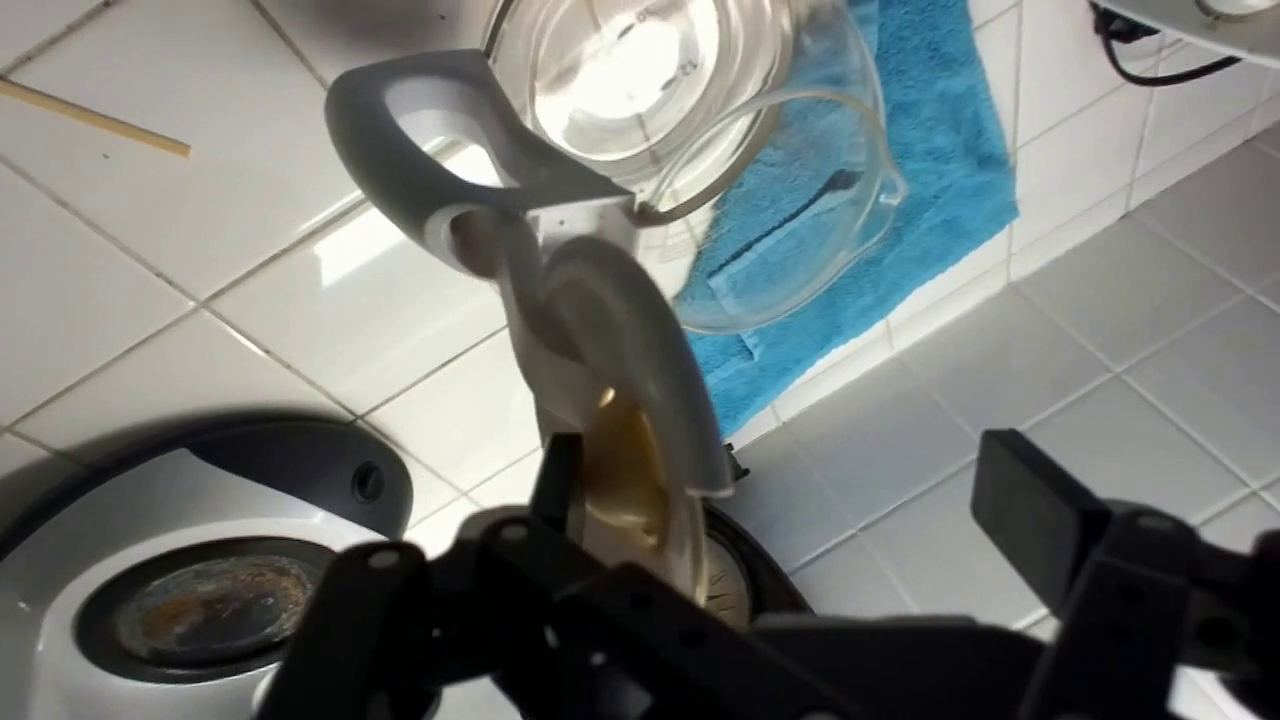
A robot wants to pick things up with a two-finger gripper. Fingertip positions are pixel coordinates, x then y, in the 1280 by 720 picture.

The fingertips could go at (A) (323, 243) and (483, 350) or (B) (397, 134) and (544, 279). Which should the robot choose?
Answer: B

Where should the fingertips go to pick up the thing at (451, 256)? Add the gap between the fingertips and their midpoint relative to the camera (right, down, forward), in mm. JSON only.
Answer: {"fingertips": [[444, 143], [529, 253]], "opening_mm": 48, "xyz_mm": [-47, -49, 221]}

